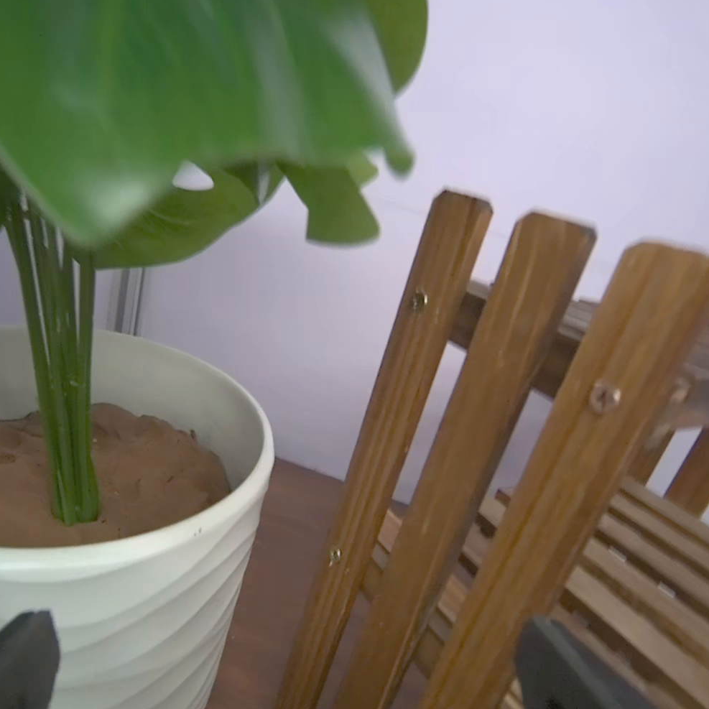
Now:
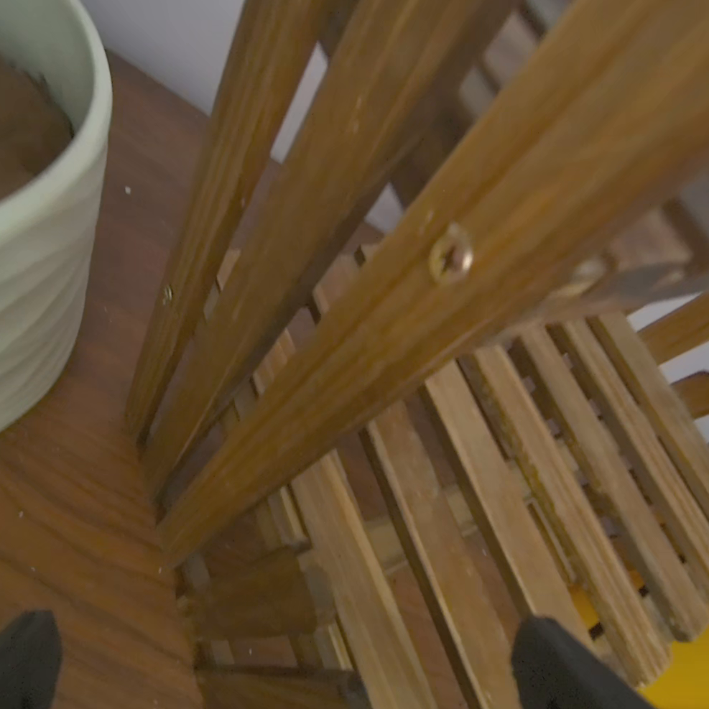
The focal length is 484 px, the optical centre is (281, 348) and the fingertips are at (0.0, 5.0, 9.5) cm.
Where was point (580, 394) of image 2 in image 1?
out of view
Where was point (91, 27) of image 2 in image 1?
[240, 386]
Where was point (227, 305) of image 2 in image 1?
[414, 524]
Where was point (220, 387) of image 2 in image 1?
[419, 607]
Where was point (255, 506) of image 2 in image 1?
out of view
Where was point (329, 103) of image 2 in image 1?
[478, 360]
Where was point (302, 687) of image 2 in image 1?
out of view
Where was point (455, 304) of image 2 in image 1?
[619, 420]
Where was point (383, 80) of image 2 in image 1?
[514, 337]
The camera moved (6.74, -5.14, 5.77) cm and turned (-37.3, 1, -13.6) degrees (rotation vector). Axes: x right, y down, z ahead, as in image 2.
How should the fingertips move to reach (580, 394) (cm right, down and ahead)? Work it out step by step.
In image 1: out of view, so can't triangulate
Depth ≈ 25.9 cm
Right of the camera ≈ 16.0 cm
Down from the camera ≈ 2.2 cm
Offset = (right, down, depth) − fingertips = (16.0, 2.2, 25.9) − (0.0, 5.0, 9.5) = (16.0, -2.8, 16.4) cm
Between the fingers? no
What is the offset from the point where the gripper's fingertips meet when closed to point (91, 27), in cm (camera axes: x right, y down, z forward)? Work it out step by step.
In image 1: (240, 386)
Lens distortion: small
Without the rotation = (240, 386) rotated by (37.3, -1, 13.6) degrees = (257, 24)
Disparity in x = 257 − 91 = 166 px
Pixels from centre = 257 − 281 = -24 px
Depth = (focal length × move right − pixels from centre × move ahead) ÷ disparity = (484 × 6.74 − (-24) × 5.77) ÷ 166 = (3262.16 − (-138.48)) ÷ 166 = 3400.64 ÷ 166 = 20.5 cm
Right of the camera ≈ -8.0 cm
Down from the camera ≈ -12.8 cm
Offset = (right, down, depth) − fingertips = (-8.0, -12.8, 20.5) − (0.0, 5.0, 9.5) = (-8.0, -17.8, 11.0) cm
Between the fingers? no
